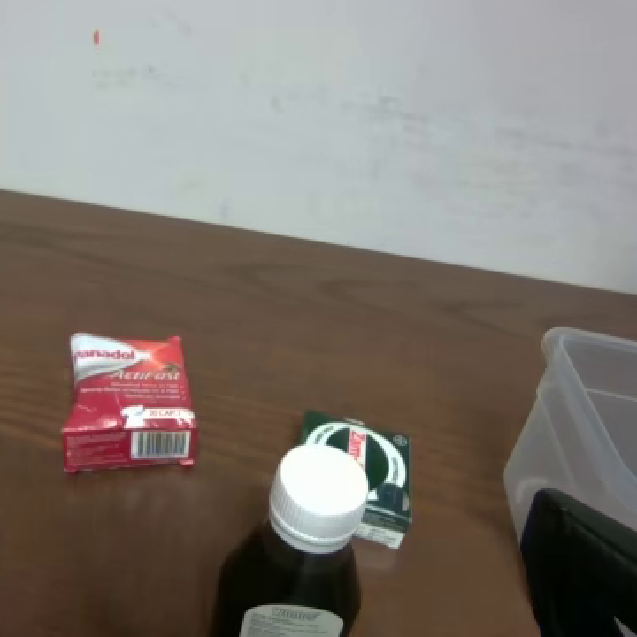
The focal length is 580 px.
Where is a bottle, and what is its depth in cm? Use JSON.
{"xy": [291, 577], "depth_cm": 18.6}
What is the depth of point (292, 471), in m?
0.182
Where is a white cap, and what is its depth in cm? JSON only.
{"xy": [317, 496], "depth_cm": 17.5}
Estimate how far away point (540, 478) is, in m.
0.292
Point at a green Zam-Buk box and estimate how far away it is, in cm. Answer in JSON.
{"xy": [381, 450], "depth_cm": 31.6}
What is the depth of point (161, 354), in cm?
35.2
